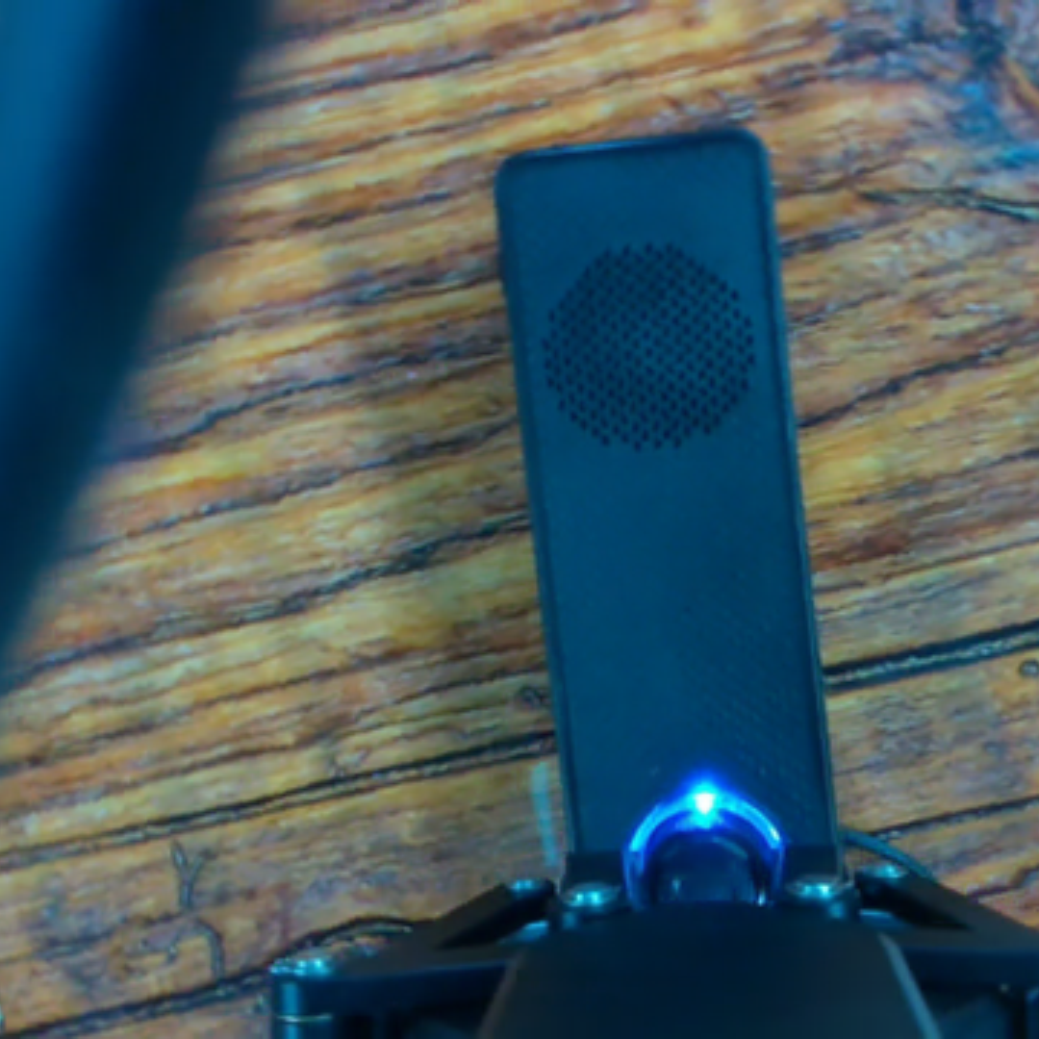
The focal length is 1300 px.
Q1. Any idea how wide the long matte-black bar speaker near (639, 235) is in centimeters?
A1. 5.8cm

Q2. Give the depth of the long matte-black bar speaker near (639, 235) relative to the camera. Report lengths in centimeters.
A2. 27.7cm

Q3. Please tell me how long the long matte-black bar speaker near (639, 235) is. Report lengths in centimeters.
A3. 13.9cm

